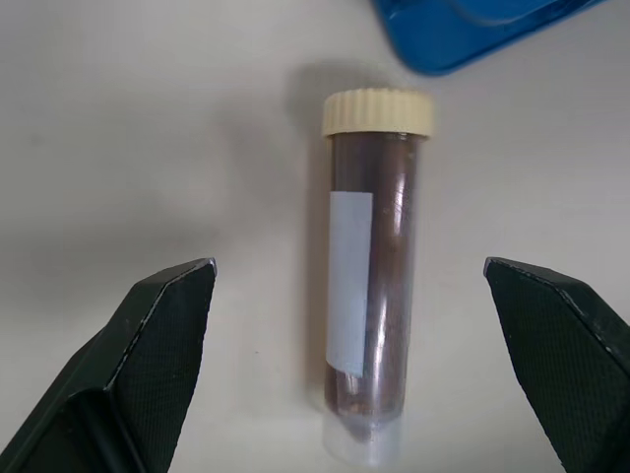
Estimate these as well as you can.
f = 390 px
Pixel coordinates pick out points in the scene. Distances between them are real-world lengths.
Input: Work out how far the spot at (248,404) is from the spot at (141,456). A rough figure will do.
Output: 9 centimetres
Input: What distance separates the spot at (151,340) from the spot at (395,77)? A rough figure will do.
Output: 12 centimetres
Input: Based on this photo, what's the distance between the spot at (338,99) and the spot at (517,334)? A rough figure will do.
Output: 8 centimetres
